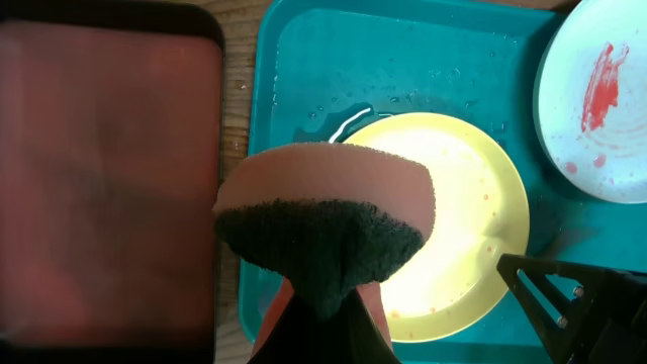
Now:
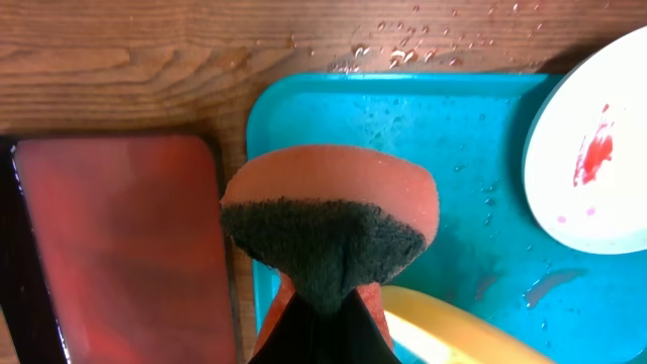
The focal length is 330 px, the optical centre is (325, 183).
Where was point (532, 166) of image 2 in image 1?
[543, 100]
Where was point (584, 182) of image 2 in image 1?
[592, 128]
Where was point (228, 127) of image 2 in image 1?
[238, 37]
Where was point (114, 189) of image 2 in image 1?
[103, 92]
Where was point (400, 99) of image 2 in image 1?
[414, 24]
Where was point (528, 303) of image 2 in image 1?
hidden
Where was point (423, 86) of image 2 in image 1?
[437, 13]
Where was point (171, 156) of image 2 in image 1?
[173, 60]
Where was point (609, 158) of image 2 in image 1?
[614, 103]
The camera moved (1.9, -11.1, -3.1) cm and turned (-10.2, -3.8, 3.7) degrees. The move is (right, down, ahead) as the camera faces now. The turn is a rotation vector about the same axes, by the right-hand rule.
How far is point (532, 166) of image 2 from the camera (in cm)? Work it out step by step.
Same point in image 1: (543, 100)
Lens distortion: small
With the camera's turn undone = (543, 100) rotated by (10.2, 3.8, -3.7) degrees = (584, 11)
Disparity in y = 11 - 166 = -155 px
Pixels from centre = 11 - 183 = -172 px
Depth = (focal length * move down - pixels from centre * move ahead) / disparity = (330 * (-11.1) - (-172) * (-3.1)) / (-155) = (-3663 - 533.2) / (-155) = -4196.2 / (-155) = 27.1 cm
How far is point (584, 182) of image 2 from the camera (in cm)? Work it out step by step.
Same point in image 1: (592, 128)
Lens distortion: small
With the camera's turn undone = (592, 128) rotated by (10.2, 3.8, -3.7) degrees = (640, 39)
Disparity in y = 39 - 182 = -143 px
Pixels from centre = 39 - 183 = -144 px
Depth = (focal length * move down - pixels from centre * move ahead) / disparity = (330 * (-11.1) - (-144) * (-3.1)) / (-143) = (-3663 - 446.4) / (-143) = -4109.4 / (-143) = 28.7 cm
